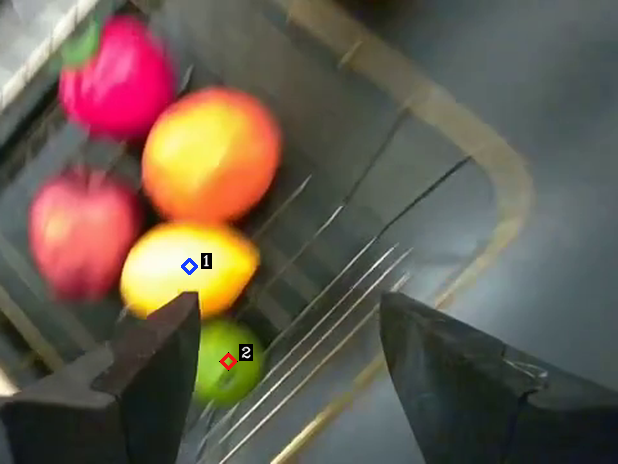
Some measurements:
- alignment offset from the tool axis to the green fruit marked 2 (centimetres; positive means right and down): [-2, 9]
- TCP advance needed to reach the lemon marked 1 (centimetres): 11
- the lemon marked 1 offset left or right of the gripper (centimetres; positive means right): -5
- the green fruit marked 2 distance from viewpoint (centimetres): 23
